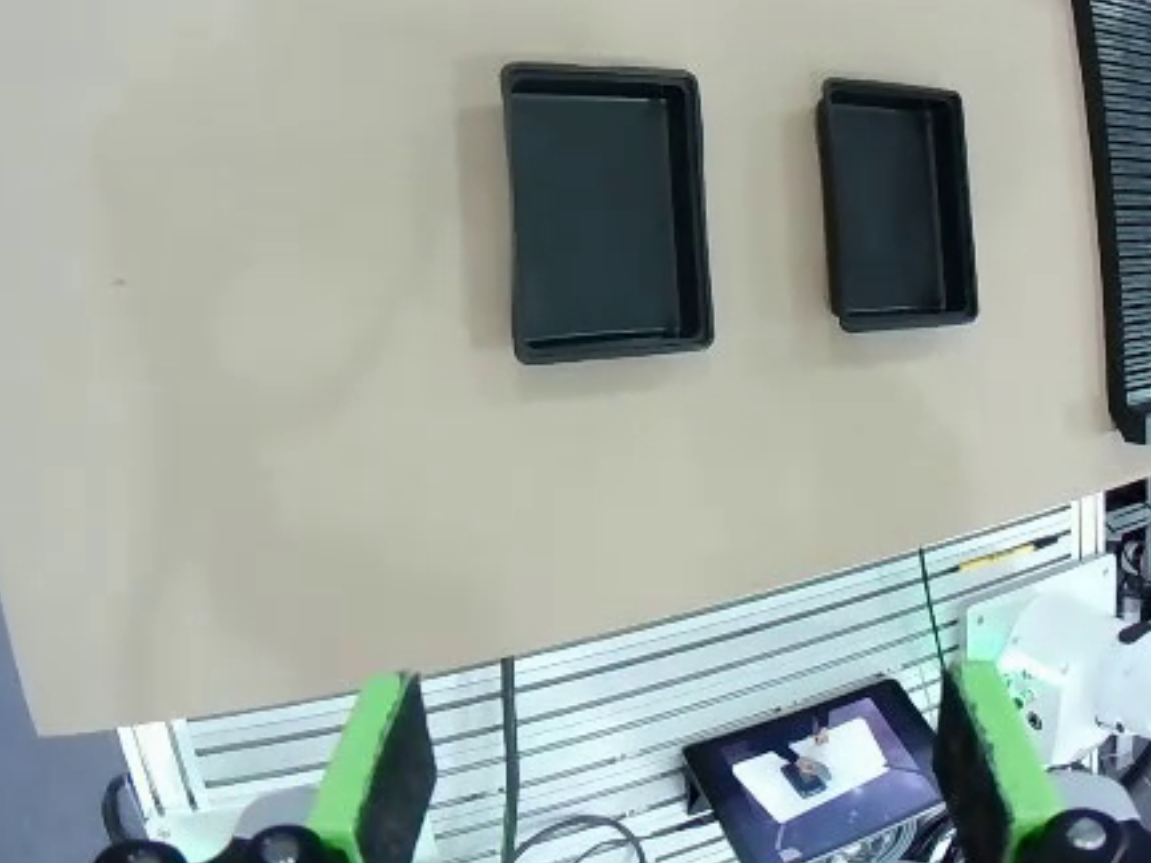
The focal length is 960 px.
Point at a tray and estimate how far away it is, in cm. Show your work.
Pixel: (603, 142)
Endpoints: (513, 215), (702, 206)
Span in the image = √((702 - 513)² + (215 - 206)²) = 189 px
Actual span ≈ 12.8 cm
Distance = focal length · actual span / span in the image = 960 · 12.8 / 189 = 65.0 cm
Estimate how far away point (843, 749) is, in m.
0.86
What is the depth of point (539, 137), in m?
0.61
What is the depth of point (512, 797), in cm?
72.5
